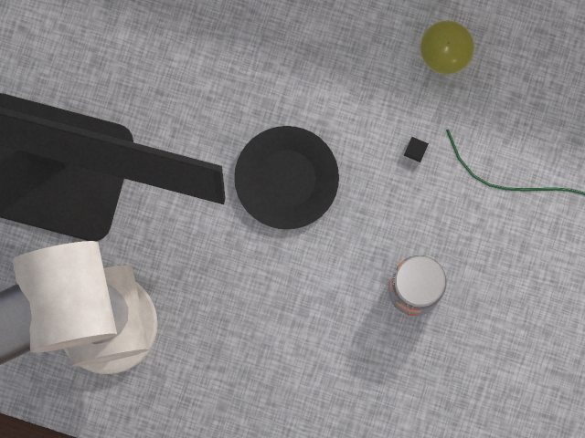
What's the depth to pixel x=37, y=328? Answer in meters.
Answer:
3.24 meters
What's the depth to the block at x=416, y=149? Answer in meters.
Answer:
3.77 meters
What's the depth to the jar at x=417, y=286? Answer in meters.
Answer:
3.64 meters
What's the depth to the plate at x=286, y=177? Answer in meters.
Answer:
3.79 meters
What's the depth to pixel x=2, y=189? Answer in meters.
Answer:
3.77 meters
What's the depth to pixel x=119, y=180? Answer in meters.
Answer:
3.78 meters
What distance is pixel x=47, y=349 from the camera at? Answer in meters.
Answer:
3.29 meters
